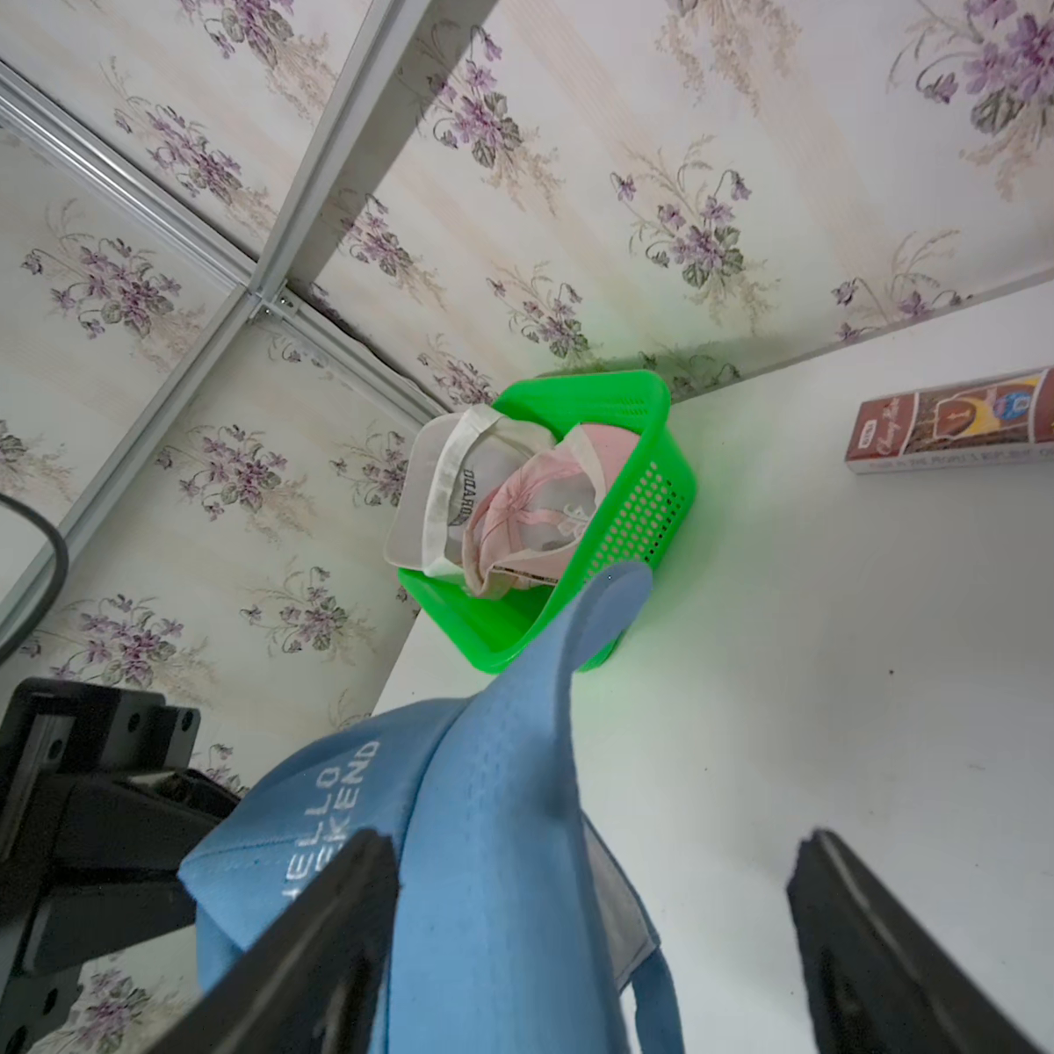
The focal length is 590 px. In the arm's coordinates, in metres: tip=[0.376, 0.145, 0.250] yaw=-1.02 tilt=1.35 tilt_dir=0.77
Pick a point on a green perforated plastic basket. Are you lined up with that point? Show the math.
Green perforated plastic basket: pixel (642, 510)
Where the gripper would land if lowered vertically: (1045, 1043)
Error right in the picture ≈ -0.123 m
Error up in the picture ≈ 0.316 m
Picture right, in the arm's axes = (cos(yaw), sin(yaw)) = (cos(-1.02), sin(-1.02)) = (0.523, -0.852)
Picture up, in the arm's axes = (-sin(yaw), cos(yaw)) = (0.852, 0.523)
Move = error right * picture right + error up * picture up = -0.123 * (0.523, -0.852) + 0.316 * (0.852, 0.523) = (0.205, 0.270) m
Target = tip + move = (0.376, 0.145) + (0.205, 0.270) = (0.581, 0.415) m
Distance to move = sqrt(0.205^2 + 0.270^2) = 0.339 m
Lined up (within 0.02 m)? 0.339 >= 0.02, so no
